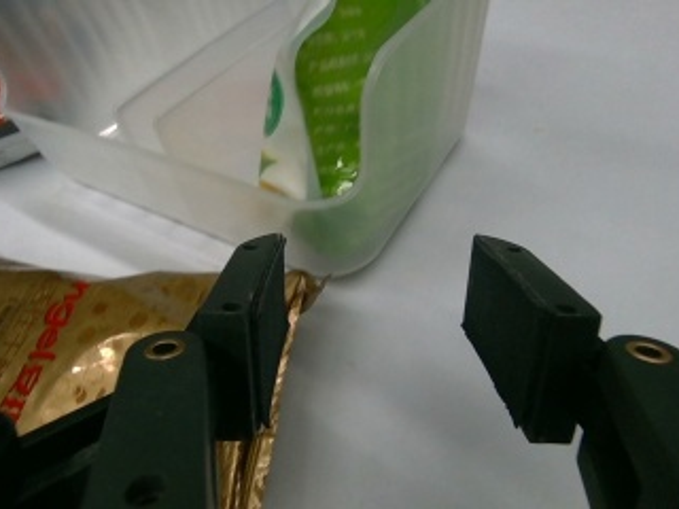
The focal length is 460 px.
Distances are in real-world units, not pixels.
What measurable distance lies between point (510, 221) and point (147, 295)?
15.1 cm

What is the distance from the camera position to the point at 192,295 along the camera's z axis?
165 millimetres

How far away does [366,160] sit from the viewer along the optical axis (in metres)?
0.143

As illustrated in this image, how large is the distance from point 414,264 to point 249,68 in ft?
0.380

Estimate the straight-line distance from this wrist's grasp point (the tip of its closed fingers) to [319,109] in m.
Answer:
0.067

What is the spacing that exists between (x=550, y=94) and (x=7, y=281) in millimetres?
282

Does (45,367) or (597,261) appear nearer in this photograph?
(45,367)

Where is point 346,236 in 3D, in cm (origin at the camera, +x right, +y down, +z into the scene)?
(0.3, -0.6, 16.5)

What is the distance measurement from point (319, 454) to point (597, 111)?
0.225m

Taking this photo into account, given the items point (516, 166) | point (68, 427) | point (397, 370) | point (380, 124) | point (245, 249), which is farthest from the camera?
point (516, 166)

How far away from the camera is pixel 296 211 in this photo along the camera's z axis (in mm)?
156

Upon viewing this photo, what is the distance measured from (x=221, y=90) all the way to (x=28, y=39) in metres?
0.134

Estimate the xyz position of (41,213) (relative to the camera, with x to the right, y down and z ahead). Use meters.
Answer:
(-0.167, -0.023, 0.255)

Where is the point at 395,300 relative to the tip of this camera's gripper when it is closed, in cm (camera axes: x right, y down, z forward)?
(1.4, 1.2, 7.0)

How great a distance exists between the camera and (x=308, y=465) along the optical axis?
0.145 meters

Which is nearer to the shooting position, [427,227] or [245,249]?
[245,249]

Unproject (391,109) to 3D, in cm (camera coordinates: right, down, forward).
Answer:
(1.6, -4.6, 14.5)

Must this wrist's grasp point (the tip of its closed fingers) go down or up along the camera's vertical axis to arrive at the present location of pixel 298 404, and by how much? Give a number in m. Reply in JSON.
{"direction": "down", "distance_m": 0.045}

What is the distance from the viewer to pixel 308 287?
6.36 inches

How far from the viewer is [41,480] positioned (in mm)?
61

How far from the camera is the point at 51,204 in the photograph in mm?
259

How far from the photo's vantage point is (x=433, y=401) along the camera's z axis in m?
0.153

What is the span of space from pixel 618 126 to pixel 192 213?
0.216m

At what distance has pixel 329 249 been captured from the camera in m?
0.169

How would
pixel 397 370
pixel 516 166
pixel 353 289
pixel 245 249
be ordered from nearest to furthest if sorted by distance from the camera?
pixel 245 249 < pixel 397 370 < pixel 353 289 < pixel 516 166

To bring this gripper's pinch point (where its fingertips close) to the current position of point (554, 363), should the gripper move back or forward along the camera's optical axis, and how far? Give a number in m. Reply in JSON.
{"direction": "back", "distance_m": 0.038}
